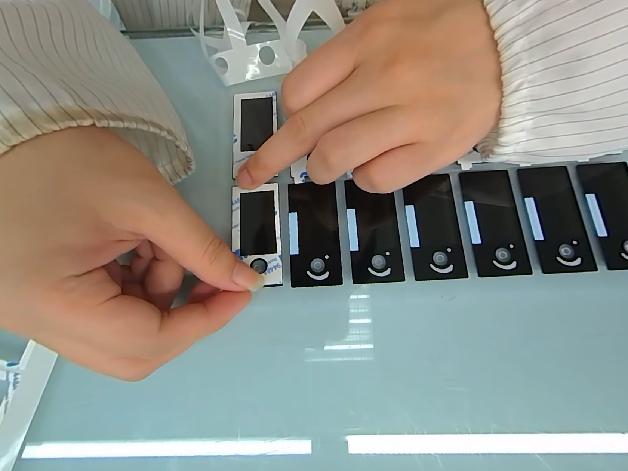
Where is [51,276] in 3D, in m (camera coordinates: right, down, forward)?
(-0.085, 0.013, 0.090)

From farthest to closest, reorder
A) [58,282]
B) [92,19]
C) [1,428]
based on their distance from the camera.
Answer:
[92,19], [1,428], [58,282]

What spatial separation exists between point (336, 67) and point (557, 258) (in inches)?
5.78

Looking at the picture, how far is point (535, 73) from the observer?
110 millimetres

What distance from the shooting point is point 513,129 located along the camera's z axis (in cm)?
12.4

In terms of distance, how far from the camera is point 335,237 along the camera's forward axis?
155 millimetres

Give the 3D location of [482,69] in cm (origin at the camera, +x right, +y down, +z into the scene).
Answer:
(6.9, -6.8, 11.4)

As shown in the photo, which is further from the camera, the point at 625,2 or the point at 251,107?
the point at 251,107

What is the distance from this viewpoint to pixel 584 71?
0.104 meters

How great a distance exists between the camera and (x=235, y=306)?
5.21 inches

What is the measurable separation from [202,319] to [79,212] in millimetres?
60

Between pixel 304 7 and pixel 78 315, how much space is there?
15.6 centimetres

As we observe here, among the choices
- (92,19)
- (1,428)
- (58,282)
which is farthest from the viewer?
(92,19)

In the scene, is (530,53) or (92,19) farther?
(92,19)

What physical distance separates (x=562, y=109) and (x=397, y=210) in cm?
7.9

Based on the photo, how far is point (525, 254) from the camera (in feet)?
0.482

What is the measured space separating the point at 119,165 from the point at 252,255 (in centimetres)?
7.2

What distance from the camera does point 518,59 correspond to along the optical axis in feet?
0.360

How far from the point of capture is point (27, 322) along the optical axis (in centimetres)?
8.9

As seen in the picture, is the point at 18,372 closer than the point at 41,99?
No

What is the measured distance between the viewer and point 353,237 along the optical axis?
0.154 meters

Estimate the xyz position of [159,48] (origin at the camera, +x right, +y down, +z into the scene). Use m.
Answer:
(-0.105, -0.127, 0.191)

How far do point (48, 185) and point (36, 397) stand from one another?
0.393ft
